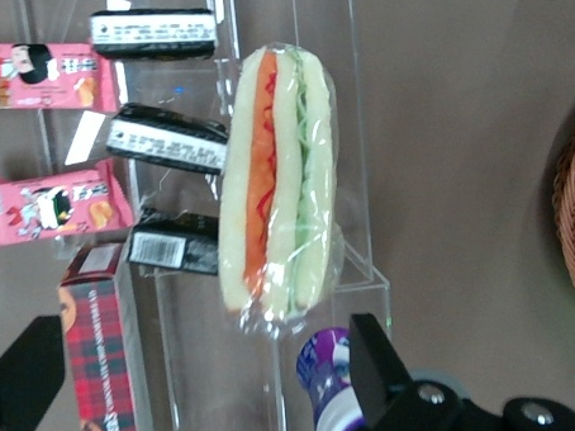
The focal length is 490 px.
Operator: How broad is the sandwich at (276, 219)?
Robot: The real-world width of the sandwich at (276, 219) is close to 2 inches.
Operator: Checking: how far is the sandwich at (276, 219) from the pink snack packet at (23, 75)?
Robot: The vector from the sandwich at (276, 219) to the pink snack packet at (23, 75) has a length of 10 inches.
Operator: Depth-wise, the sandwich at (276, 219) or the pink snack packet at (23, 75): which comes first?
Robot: Comparing the sandwich at (276, 219) with the pink snack packet at (23, 75), the nearer to the camera is the sandwich.
